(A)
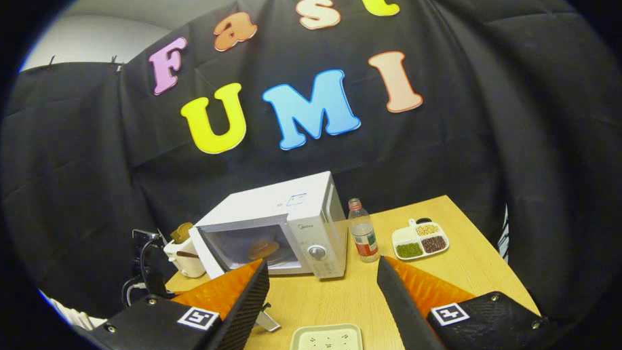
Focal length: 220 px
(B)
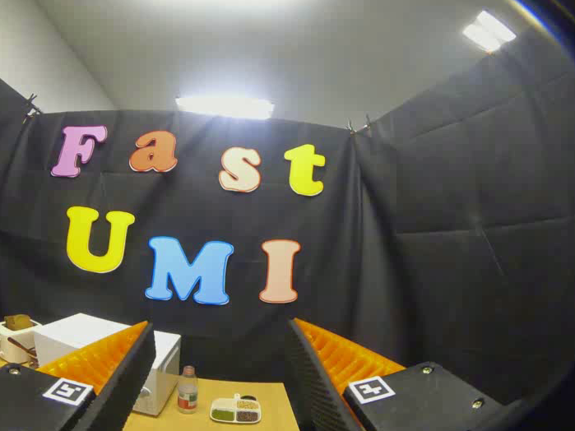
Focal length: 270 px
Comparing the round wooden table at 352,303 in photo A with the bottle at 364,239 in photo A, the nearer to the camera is the round wooden table.
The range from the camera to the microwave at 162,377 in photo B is 526 millimeters.
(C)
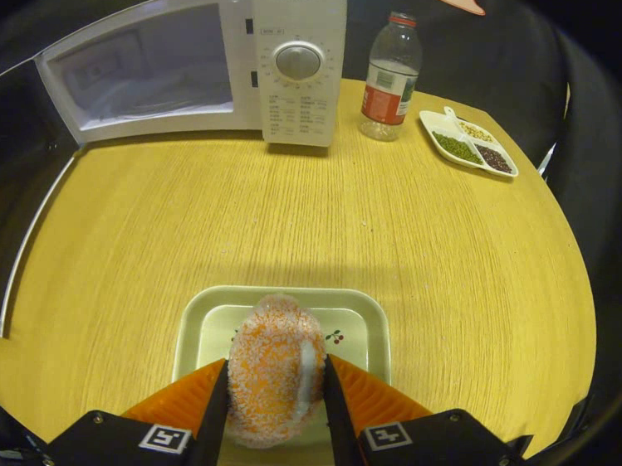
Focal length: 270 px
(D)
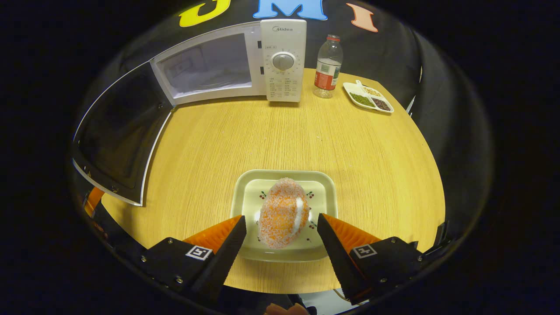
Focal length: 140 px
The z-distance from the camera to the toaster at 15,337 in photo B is 388 millimeters.
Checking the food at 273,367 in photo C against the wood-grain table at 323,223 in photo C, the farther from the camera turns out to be the wood-grain table.
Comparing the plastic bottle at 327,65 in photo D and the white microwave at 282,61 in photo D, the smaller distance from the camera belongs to the white microwave.
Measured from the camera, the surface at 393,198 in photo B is 974 millimeters away.
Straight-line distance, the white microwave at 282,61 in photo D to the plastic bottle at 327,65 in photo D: 123 millimeters.
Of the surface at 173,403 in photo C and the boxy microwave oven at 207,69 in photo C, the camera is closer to the surface at 173,403 in photo C.
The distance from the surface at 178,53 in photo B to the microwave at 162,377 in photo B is 2880 millimeters.
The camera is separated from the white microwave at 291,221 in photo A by 477 millimeters.
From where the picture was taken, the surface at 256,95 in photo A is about 817 millimeters away.
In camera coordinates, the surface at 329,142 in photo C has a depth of 291 millimeters.
